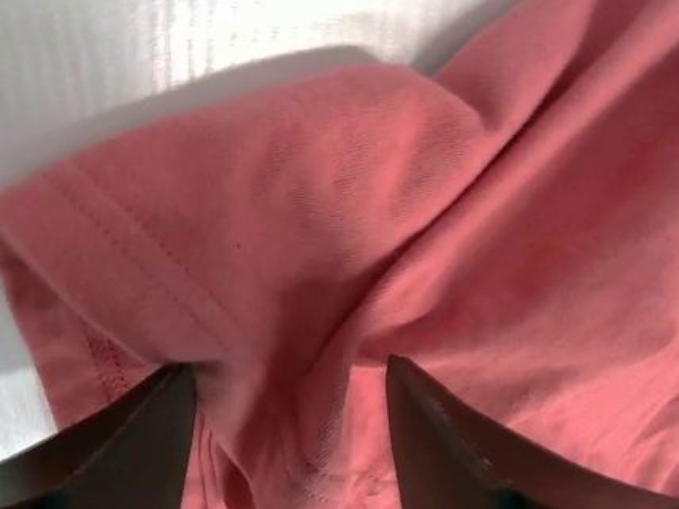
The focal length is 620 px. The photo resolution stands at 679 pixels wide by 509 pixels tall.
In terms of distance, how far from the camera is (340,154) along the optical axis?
140 millimetres

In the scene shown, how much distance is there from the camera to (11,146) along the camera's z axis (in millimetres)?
120

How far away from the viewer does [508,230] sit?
0.179 meters

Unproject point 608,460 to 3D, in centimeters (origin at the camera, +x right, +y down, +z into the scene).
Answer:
(11.9, 9.2, 27.8)

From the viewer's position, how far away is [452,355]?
0.176 m

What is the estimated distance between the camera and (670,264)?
19.2 centimetres

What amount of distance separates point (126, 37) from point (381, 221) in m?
0.068

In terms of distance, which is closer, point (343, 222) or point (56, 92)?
point (56, 92)

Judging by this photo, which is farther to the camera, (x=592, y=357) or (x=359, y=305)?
(x=592, y=357)

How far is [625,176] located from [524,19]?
0.060 m

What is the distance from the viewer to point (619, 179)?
187mm

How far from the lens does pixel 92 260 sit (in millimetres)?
125

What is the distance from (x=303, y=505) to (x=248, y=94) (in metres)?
0.106

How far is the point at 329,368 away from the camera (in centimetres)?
16.1

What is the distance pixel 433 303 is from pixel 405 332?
0.011m

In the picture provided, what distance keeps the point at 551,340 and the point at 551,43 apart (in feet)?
0.270

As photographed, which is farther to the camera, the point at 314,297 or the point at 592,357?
the point at 592,357

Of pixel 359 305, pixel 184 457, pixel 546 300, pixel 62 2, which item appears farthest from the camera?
pixel 546 300

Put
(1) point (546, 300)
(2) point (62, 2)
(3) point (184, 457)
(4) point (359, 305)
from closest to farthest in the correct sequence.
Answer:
(2) point (62, 2)
(3) point (184, 457)
(4) point (359, 305)
(1) point (546, 300)

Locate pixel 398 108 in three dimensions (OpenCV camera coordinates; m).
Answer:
(0.013, -0.032, 0.143)

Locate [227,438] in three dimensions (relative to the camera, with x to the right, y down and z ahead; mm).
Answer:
(-29, 47, 156)

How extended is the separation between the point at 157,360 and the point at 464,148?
8.6 centimetres

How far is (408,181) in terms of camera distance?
14.8 cm
